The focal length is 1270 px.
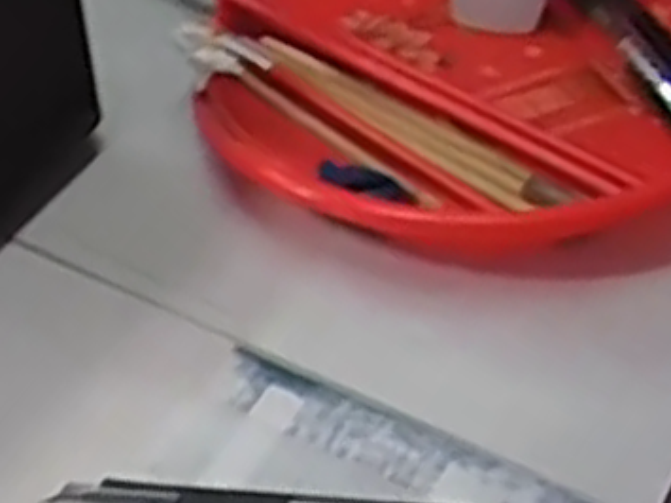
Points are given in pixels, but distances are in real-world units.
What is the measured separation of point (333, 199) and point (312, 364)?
0.208 ft

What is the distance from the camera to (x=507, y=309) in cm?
49.2

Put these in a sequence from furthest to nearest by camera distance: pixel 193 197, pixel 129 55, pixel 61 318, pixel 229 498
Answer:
pixel 129 55 → pixel 193 197 → pixel 61 318 → pixel 229 498

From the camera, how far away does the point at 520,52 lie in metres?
0.58

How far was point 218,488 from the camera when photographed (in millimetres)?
413

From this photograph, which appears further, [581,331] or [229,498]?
[581,331]

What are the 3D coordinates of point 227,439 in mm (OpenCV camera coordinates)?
(-37, 64, 434)

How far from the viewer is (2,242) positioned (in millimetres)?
510

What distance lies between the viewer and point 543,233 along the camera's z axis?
19.05 inches

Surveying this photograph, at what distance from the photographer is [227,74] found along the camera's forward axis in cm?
53.7

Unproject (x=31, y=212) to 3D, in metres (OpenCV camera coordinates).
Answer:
(-0.126, -0.016, 0.520)

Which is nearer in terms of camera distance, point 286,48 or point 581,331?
point 581,331

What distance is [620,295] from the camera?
0.50 m

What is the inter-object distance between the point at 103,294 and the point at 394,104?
5.96 inches

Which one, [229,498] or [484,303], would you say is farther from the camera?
[484,303]

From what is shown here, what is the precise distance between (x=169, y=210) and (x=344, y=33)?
12.6 centimetres

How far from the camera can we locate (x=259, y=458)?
42.8 centimetres

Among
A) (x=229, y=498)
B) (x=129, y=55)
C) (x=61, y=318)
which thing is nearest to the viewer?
(x=229, y=498)

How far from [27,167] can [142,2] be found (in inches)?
5.29

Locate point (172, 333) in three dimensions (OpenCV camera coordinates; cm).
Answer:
(-6.1, 3.1, 47.3)

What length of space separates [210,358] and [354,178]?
9.7 cm

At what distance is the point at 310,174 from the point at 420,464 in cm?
12.9

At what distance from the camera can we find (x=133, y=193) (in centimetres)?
52.6
